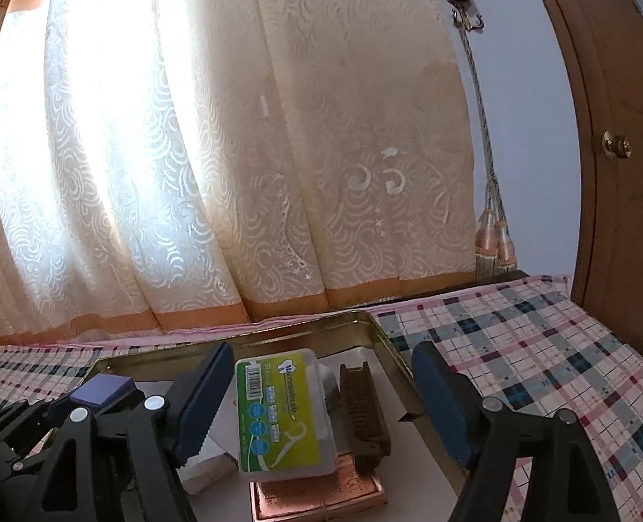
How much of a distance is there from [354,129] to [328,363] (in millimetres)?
230

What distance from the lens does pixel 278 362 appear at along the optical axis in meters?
0.16

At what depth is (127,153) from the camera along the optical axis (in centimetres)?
25.9

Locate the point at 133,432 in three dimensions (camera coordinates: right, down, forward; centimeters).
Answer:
(-5.0, 4.6, 5.4)

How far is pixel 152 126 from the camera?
25.0 cm

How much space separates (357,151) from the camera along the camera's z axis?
11.08 inches

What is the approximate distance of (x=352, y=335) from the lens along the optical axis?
0.846 ft

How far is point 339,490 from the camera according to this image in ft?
0.39

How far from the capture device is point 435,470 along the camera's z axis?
12.8 centimetres

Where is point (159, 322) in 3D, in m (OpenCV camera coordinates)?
(-0.233, 0.088, 0.361)

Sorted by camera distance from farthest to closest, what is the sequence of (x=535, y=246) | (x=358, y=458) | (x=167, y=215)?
1. (x=535, y=246)
2. (x=167, y=215)
3. (x=358, y=458)

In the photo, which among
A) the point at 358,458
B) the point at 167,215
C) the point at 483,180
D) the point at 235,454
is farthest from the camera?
the point at 483,180

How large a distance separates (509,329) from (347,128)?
0.878ft

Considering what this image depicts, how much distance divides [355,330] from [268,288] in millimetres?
134

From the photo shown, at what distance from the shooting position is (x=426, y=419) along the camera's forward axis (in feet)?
0.51

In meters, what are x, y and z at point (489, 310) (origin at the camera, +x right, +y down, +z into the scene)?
(0.193, 0.056, 0.287)

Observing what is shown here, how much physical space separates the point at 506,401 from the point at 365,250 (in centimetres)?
22.0

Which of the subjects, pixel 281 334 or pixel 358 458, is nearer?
pixel 358 458

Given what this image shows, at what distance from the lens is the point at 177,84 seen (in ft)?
0.84

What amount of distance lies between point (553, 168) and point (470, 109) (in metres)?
0.21

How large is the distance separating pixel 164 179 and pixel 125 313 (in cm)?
21.6

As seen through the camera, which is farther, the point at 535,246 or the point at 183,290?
the point at 535,246
